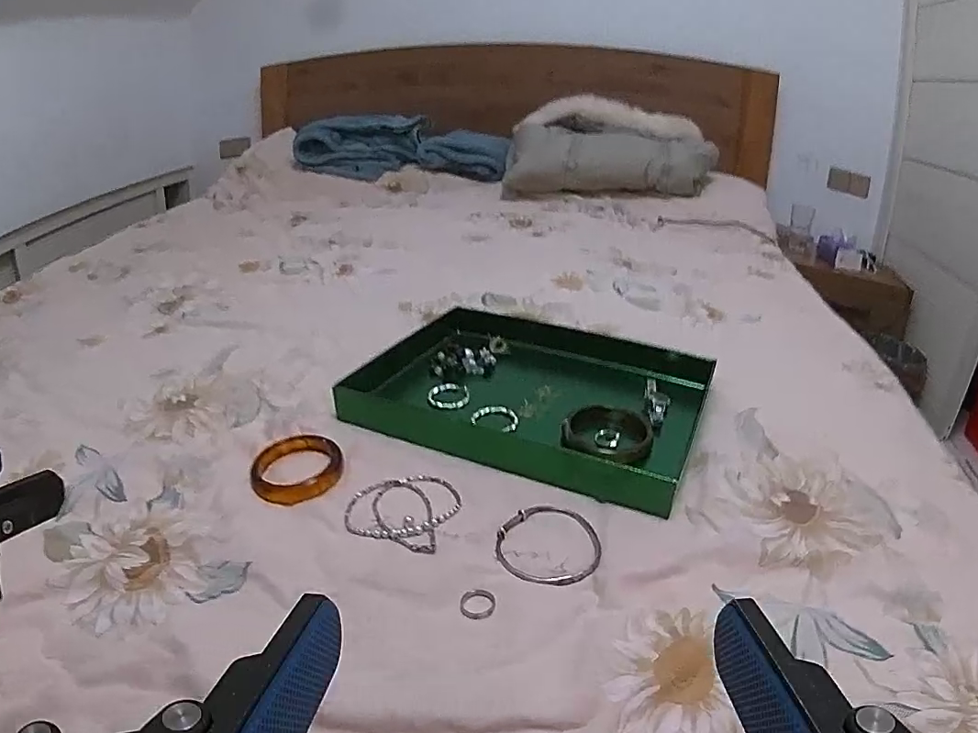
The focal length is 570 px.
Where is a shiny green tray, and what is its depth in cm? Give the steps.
Pixel: (552, 372)
Opposite edges: (377, 356), (692, 440)
Apparent span = sqrt((692 - 377)^2 + (440 - 356)^2) = 326 px
True span: about 30.7 cm
Distance from the camera = focal length * true span / apparent span = 570 * 30.7 / 326 = 53.7 cm
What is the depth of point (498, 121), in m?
1.681
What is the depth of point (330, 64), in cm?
162.6
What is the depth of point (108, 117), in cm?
139.7
